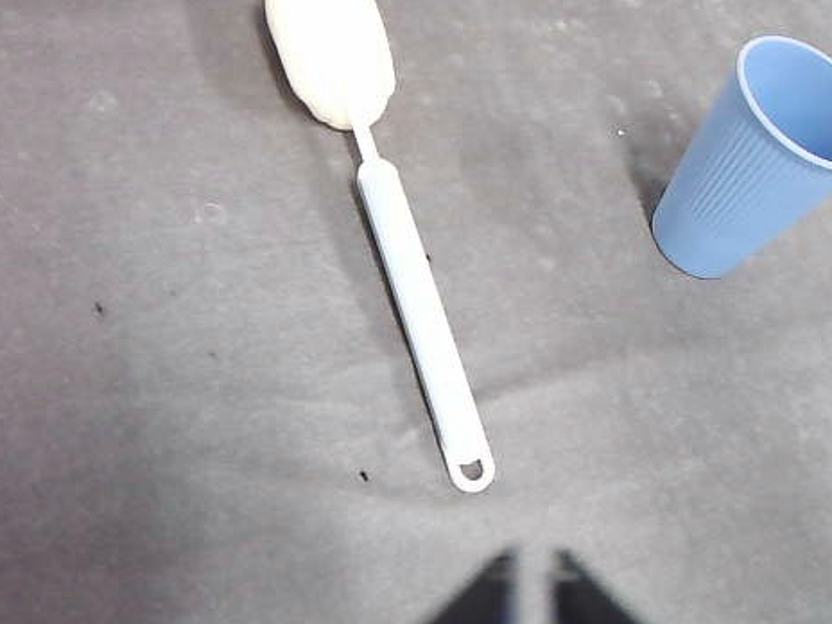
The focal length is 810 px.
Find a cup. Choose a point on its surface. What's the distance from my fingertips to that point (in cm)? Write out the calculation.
Where the fingertips would meet: at (533, 576), depth ≈ 13.3 cm
Cup: at (757, 146), depth ≈ 37.4 cm
Ahead = object depth - fingertip depth = 37.4 - 13.3 = 24.1 cm
Right of the fingertips ≈ 10.2 cm
Down from the fingertips ≈ -14.9 cm
Total distance = √(ahead² + right² + down²) = √(24.1² + 10.2² + (-14.9)²) = 30.1 cm
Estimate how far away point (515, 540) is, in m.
0.35
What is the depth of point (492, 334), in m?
0.39
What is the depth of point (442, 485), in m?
0.35
